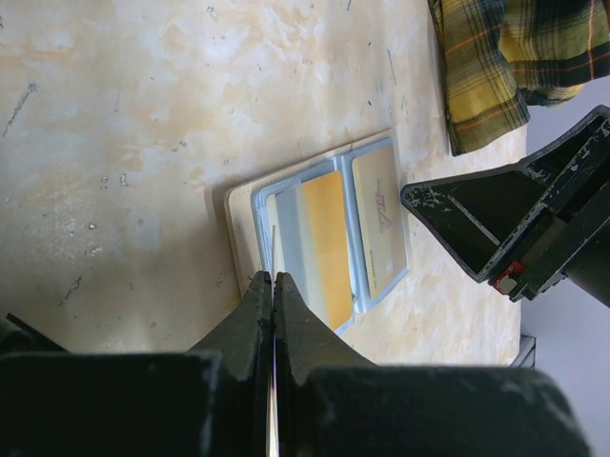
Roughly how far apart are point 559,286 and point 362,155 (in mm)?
520

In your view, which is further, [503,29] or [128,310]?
[503,29]

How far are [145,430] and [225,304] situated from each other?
0.150 m

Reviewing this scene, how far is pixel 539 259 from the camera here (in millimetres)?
205

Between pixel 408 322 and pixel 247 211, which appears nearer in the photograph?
pixel 247 211

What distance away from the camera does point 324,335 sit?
0.088 meters

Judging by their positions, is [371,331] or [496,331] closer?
[371,331]

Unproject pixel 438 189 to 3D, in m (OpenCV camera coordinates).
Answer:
(0.081, -0.023, 0.257)

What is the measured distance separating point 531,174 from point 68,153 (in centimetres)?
20.6

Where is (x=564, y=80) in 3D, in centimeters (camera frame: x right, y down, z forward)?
(21.5, -12.3, 35.6)

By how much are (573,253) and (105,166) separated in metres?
0.201

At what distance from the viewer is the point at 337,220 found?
22.1cm

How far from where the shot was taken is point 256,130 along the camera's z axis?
184mm

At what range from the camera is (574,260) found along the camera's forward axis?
0.677ft

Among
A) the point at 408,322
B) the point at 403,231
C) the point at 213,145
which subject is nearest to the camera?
the point at 213,145

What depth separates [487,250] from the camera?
23.6cm

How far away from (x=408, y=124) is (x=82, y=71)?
22.8 centimetres

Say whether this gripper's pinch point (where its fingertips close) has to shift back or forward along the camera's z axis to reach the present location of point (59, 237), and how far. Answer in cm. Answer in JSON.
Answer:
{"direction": "back", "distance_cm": 2.7}

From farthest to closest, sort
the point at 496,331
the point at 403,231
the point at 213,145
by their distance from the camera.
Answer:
the point at 496,331 → the point at 403,231 → the point at 213,145

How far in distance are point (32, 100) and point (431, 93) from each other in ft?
0.928

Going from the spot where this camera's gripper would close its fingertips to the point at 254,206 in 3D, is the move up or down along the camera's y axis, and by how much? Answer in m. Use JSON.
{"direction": "up", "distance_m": 0.029}

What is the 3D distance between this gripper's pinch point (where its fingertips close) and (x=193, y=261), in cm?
3.6

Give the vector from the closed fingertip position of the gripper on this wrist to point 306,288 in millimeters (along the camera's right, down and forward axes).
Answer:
(12, 10, 54)

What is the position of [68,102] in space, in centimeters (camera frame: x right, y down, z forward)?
(-7.3, -3.9, 12.1)

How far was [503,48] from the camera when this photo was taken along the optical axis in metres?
0.359

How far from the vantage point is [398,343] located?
307mm

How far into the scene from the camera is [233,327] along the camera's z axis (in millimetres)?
91
